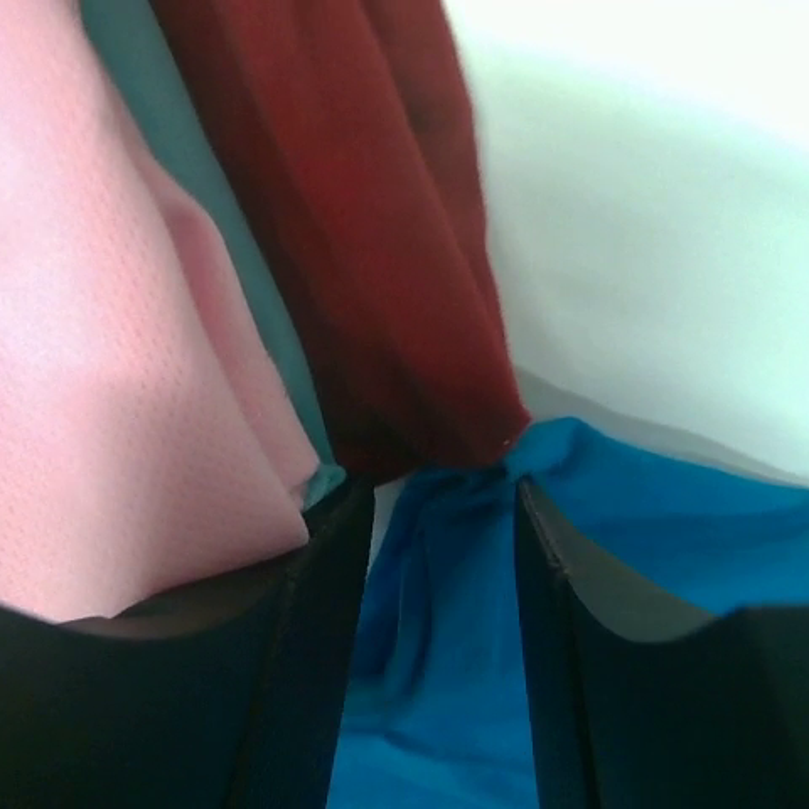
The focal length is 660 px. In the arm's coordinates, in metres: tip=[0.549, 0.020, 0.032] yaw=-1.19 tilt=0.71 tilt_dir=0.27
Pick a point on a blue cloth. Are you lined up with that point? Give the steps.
Blue cloth: pixel (437, 712)
Spot straight below the gripper: (437, 481)
Gap right in the picture ~ -0.001 m
Gap up in the picture ~ -0.061 m
Picture right, in the arm's axes = (cos(yaw), sin(yaw)) = (cos(-1.19), sin(-1.19)) = (0.372, -0.928)
Picture up, in the arm's axes = (-sin(yaw), cos(yaw)) = (0.928, 0.372)
Move = gap right * picture right + gap up * picture up = -0.001 * (0.372, -0.928) + (-0.061) * (0.928, 0.372) = (-0.057, -0.022) m
Target = tip + move = (0.549, 0.020) + (-0.057, -0.022) = (0.492, -0.002) m
Length of the move = sqrt((-0.057)**2 + (-0.022)**2) = 0.061 m
Lined up (within 0.02 m)? 0.061 >= 0.02, so no
